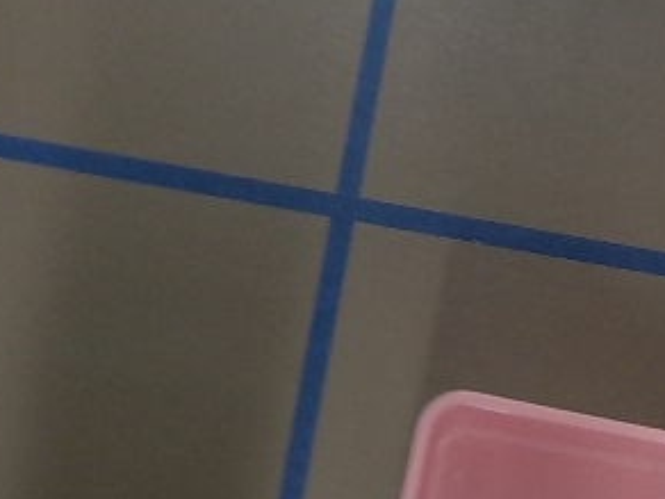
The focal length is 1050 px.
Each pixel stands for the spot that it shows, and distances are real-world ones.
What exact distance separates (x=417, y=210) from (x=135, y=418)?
14.4 cm

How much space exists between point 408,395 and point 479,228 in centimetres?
7.6

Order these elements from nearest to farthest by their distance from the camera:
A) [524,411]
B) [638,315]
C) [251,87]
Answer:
[524,411]
[638,315]
[251,87]

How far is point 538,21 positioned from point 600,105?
0.045 m

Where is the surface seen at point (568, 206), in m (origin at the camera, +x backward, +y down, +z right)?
(-0.439, -0.018, 0.099)

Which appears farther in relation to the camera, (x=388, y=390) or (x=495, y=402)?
(x=388, y=390)

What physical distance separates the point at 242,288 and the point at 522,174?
12.7cm

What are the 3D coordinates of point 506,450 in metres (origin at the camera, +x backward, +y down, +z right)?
(-0.422, 0.082, 0.071)

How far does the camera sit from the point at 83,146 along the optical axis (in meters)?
0.457

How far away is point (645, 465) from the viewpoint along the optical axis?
0.416m

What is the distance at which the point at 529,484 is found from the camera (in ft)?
1.375

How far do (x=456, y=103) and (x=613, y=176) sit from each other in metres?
0.074

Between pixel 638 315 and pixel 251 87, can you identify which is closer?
pixel 638 315

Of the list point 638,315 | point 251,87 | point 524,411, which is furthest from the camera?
point 251,87

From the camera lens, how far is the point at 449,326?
0.434m

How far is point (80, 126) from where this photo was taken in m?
0.459

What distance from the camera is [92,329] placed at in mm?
444

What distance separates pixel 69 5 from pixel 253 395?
18.4 centimetres

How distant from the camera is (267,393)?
1.425ft

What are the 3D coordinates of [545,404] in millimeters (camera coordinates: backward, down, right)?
(-426, 64, 88)

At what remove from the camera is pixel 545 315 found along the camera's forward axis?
432 millimetres

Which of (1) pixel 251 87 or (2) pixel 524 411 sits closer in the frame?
(2) pixel 524 411

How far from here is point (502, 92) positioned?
1.474 feet
